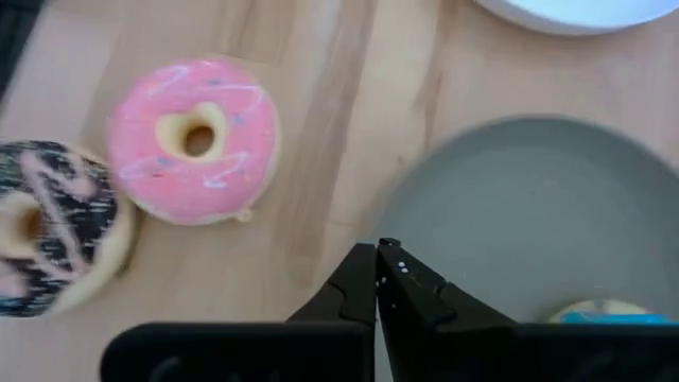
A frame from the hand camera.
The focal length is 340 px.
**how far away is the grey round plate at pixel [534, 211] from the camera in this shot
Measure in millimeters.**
185 millimeters

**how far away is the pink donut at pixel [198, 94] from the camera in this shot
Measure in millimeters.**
161 millimeters

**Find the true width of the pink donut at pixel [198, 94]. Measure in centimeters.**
7.7 centimeters

